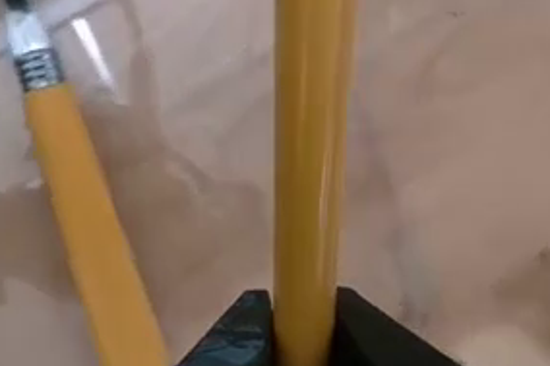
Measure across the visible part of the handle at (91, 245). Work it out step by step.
True size ≈ 1.6 cm
Edges: (67, 254), (124, 235)
Size in pixels = √((124 − 67)² + (254 − 235)²) = 60 px
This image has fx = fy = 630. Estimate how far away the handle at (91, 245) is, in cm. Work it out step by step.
Depth = focal length × true size / size in pixels = 630 × 1.6 / 60 = 16.8 cm
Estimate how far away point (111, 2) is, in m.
0.179
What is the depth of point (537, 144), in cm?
21.6
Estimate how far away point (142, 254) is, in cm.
18.9
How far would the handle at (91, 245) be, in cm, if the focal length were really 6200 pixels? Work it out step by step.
Depth = focal length × true size / size in pixels = 6200 × 1.6 / 60 = 165.3 cm
